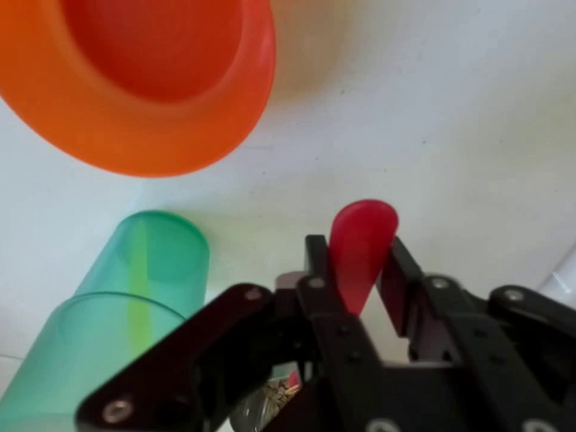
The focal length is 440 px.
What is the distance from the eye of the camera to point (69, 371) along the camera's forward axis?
0.17 metres

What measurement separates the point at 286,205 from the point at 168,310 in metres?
0.09

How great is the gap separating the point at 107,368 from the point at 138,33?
151mm

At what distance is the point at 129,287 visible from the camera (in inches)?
8.50

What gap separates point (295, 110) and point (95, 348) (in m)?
0.15

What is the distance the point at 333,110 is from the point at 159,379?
0.17 metres

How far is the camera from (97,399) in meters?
0.08

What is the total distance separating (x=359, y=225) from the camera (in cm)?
15.6

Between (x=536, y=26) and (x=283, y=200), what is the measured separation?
0.490 feet

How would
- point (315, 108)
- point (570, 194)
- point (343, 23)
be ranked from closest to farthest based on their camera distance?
point (343, 23) < point (315, 108) < point (570, 194)

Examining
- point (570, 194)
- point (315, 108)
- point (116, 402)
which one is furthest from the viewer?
point (570, 194)

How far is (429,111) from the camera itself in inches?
8.90

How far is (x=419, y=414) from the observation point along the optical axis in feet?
0.27

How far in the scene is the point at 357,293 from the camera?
17.1cm

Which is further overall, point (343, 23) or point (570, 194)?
point (570, 194)

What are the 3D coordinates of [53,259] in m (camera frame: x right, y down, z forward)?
(-0.165, 0.031, 0.303)

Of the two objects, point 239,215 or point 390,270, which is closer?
point 390,270

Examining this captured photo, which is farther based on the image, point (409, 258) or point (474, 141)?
point (474, 141)

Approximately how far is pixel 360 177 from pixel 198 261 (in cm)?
11.0

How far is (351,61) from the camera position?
212mm

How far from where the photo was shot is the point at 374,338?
336mm

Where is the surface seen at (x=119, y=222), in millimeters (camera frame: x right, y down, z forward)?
(-109, 4, 280)

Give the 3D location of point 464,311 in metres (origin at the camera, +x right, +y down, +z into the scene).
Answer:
(0.044, 0.024, 0.113)
